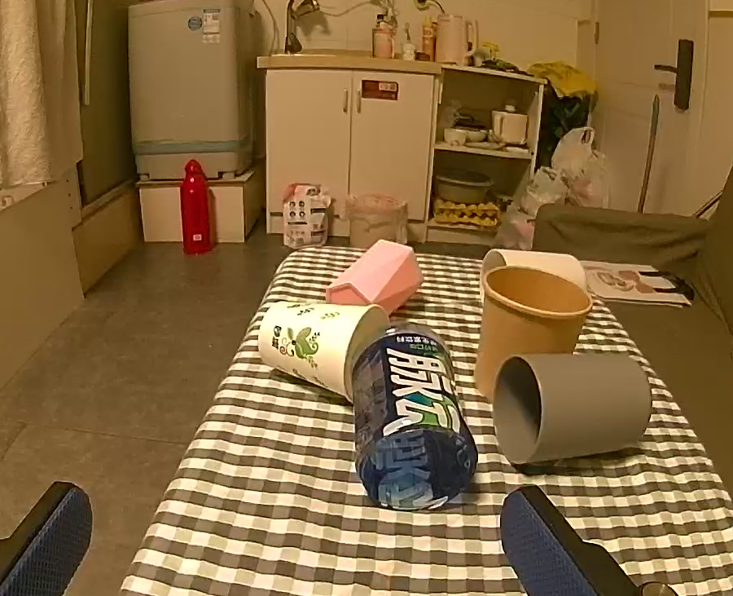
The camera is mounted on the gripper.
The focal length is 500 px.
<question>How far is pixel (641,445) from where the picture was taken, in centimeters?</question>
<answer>33.2 centimeters</answer>
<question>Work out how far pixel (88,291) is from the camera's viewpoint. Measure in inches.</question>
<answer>62.9 inches</answer>
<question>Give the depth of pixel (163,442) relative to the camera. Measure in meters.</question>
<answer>0.976 meters</answer>
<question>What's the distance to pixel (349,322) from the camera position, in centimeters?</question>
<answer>33.4 centimeters</answer>
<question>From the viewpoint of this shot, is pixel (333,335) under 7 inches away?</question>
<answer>no</answer>
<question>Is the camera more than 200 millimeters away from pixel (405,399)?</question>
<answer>yes</answer>
